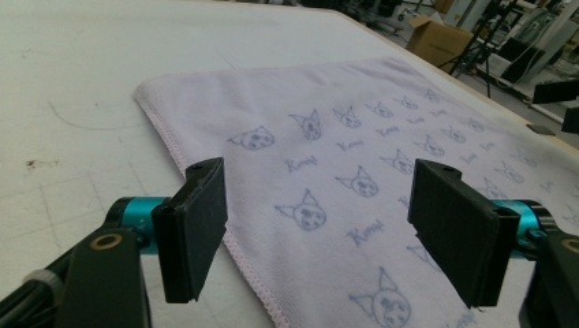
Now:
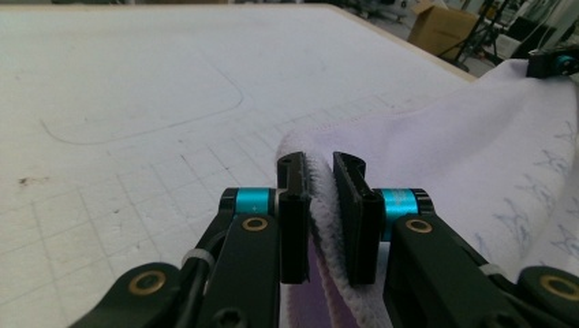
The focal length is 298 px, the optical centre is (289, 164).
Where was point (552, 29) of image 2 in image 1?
[541, 52]
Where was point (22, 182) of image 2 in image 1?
[30, 164]
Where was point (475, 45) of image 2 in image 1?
[468, 62]
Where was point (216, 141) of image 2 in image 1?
[230, 135]
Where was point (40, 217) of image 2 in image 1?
[49, 203]
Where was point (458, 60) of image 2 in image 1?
[452, 74]
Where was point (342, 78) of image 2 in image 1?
[352, 82]
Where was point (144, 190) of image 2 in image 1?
[158, 180]
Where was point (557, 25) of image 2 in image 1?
[546, 48]
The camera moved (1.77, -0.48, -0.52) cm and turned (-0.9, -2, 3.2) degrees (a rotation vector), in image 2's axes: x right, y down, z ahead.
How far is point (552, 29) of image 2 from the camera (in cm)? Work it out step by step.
In image 1: (541, 52)
Lens distortion: small
With the camera's turn undone = (541, 52) rotated by (0.9, 2, -3.2) degrees = (554, 28)
Shift in x = 554 - 552 = 2 px, too small to triangulate
Estimated depth ≈ 265.1 cm
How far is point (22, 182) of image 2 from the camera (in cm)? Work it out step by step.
In image 1: (30, 164)
Lens distortion: small
With the camera's turn undone = (30, 164) rotated by (0.9, 2, -3.2) degrees = (48, 173)
Shift in x = 48 - 22 = 26 px
Pixels from centre = 48 - 289 = -241 px
Depth = (focal length × move right - pixels from centre × move ahead) / shift = (298 × 1.77 - (-241) × (-0.52)) / 26 = (527.46 - 125.32) / 26 = 402.14 / 26 = 15.5 cm
